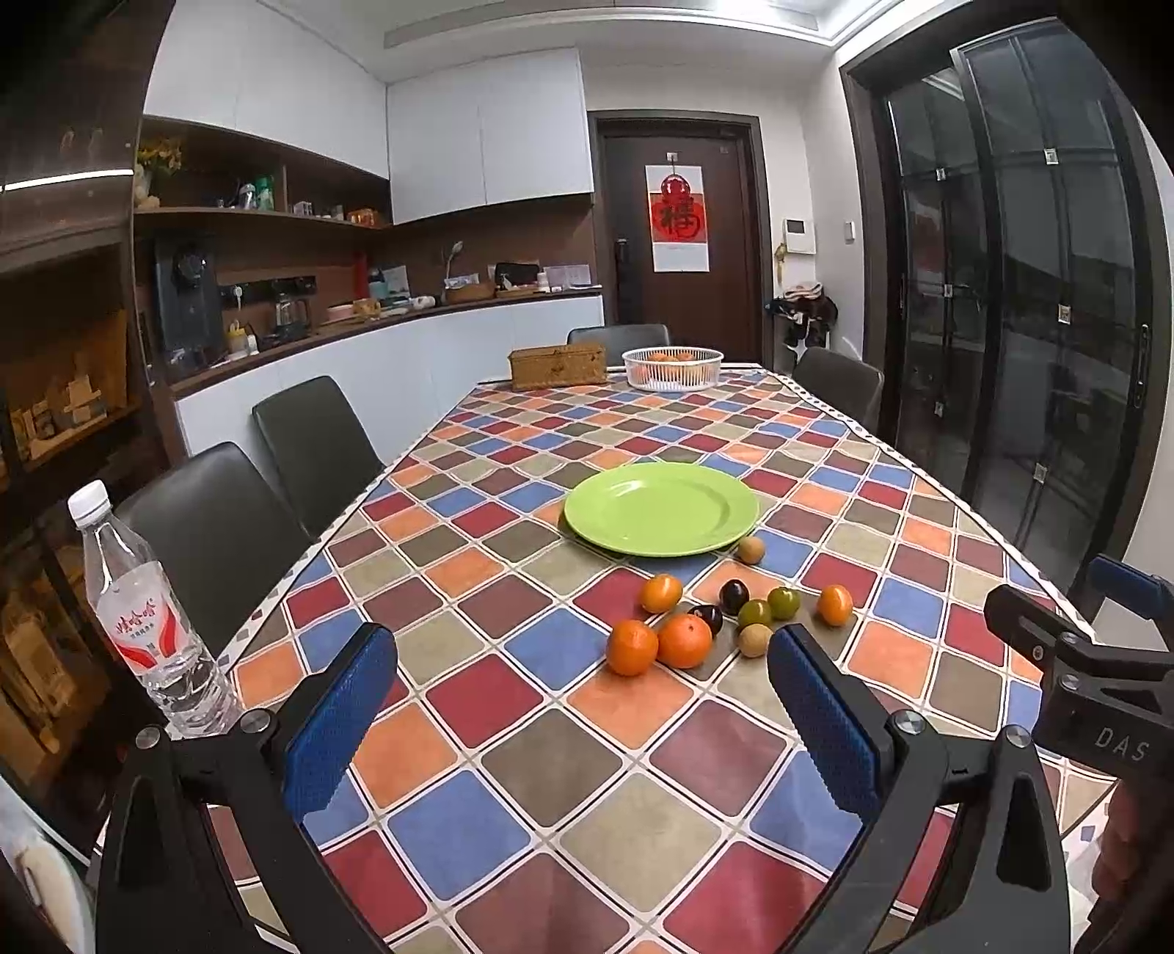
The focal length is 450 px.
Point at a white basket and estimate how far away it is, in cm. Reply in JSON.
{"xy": [672, 368], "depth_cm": 100.0}
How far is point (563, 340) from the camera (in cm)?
204.6
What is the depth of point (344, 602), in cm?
39.8
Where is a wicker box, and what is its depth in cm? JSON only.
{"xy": [558, 368], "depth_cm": 111.4}
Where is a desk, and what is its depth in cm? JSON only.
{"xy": [514, 830], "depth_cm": 19.9}
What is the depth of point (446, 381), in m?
2.130
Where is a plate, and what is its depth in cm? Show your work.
Pixel: (661, 508)
Edge pixels: (562, 509), (761, 509)
Span in the image = 761 - 562 = 199 px
Physical span ~ 21.7 cm
Distance = focal length * physical span / span in the image = 450 * 21.7 / 199 = 49.1 cm
